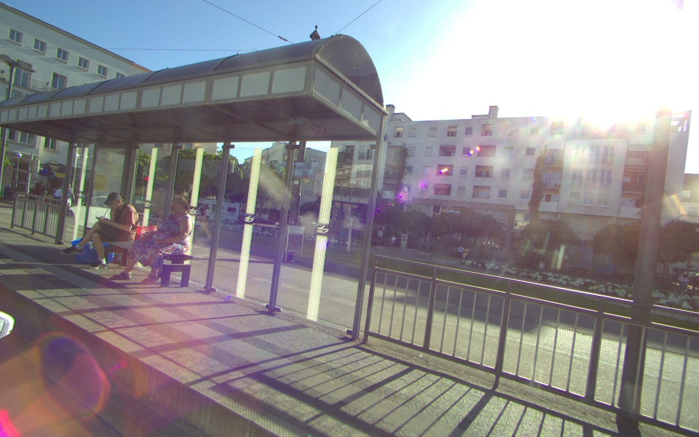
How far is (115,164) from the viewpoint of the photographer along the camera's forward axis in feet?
22.9

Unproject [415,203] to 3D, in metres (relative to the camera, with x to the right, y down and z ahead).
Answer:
(9.95, -3.70, 55.33)

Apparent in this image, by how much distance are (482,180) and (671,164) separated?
166 ft

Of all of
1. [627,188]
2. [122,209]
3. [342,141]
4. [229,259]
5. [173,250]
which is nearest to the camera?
[342,141]

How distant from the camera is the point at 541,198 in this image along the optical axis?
46.4m

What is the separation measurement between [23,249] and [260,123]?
5.45m

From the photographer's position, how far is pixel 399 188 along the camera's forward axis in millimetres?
56343

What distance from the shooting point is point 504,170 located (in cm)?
5214

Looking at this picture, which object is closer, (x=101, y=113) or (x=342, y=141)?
(x=342, y=141)

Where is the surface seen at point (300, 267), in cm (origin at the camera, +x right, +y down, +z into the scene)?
(-167, 125, 1196)

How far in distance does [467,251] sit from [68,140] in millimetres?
28713

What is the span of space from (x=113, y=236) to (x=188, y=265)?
4.43 ft

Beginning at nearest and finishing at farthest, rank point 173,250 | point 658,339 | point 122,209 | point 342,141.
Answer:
point 342,141 < point 173,250 < point 122,209 < point 658,339

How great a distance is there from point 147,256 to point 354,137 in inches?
133

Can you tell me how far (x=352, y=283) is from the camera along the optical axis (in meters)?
10.1

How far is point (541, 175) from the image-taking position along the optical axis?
152 feet

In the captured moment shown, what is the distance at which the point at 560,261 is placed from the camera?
2826 centimetres

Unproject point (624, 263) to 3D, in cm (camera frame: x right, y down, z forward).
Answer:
(3318, 406, 4358)

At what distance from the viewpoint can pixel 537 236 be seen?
28.6 metres

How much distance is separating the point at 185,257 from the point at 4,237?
570 centimetres

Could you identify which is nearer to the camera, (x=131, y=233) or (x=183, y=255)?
(x=183, y=255)

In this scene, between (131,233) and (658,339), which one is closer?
(131,233)

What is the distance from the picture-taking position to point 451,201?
5255 centimetres
